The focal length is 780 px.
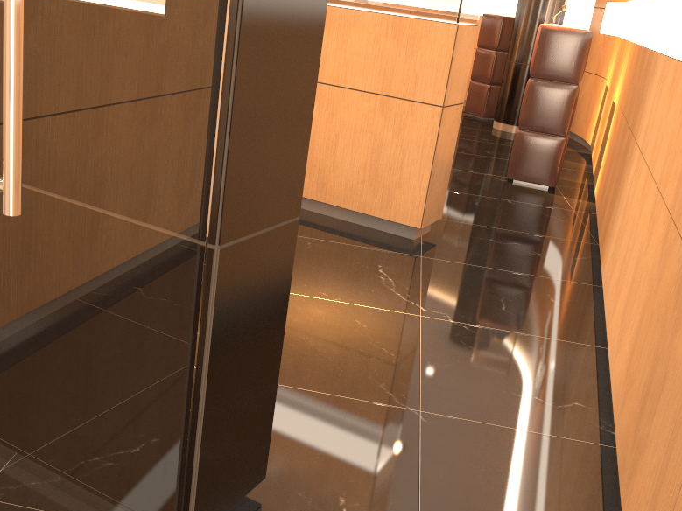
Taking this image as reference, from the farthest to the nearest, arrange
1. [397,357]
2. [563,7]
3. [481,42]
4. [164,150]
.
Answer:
[481,42] → [563,7] → [397,357] → [164,150]

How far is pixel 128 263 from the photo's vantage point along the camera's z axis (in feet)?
4.95

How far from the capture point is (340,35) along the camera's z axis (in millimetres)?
5211

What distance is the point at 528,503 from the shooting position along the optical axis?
268cm

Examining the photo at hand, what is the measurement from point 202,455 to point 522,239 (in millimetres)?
4123

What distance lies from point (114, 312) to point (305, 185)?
415 centimetres

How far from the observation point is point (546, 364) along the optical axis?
3.76m

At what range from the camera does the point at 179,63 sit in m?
1.53

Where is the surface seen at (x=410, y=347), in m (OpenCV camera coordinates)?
(0.33, 0.44, 3.71)

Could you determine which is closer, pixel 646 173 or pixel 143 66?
pixel 143 66

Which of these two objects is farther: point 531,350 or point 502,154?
point 502,154

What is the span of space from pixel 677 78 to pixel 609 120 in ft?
13.4

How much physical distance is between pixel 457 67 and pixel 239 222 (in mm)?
3460

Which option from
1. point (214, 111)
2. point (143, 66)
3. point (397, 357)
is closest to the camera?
point (143, 66)

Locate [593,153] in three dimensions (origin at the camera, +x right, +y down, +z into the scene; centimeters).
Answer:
(288, -117, 900)

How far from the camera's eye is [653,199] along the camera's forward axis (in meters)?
3.42

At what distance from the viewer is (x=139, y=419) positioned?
1.72m

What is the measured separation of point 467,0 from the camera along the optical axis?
487cm

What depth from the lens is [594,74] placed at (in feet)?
34.0

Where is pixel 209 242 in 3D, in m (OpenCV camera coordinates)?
(-0.32, -0.03, 1.87)

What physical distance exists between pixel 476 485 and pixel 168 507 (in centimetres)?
118

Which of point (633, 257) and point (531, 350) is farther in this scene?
point (531, 350)

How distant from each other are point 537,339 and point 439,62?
6.33 ft
